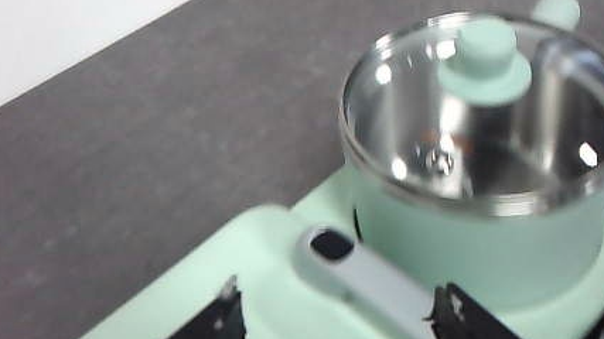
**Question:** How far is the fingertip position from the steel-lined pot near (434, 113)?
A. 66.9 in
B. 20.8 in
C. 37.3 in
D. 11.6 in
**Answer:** D

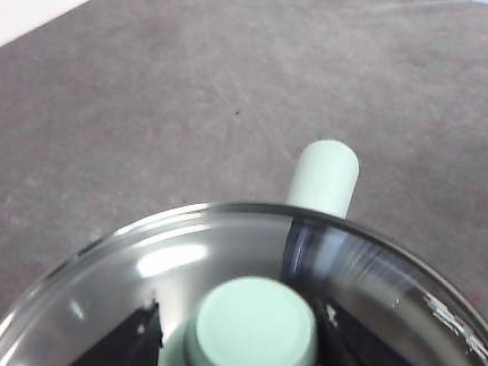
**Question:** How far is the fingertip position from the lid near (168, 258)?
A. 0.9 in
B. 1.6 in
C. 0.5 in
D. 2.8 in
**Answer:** D

